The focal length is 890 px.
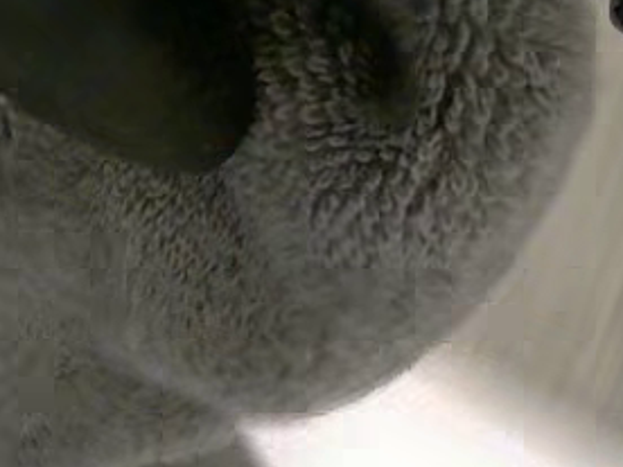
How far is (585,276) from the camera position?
66.2 cm

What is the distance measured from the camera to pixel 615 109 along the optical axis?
2.107ft

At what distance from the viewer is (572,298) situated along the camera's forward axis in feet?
2.19

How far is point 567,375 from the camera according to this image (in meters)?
0.67
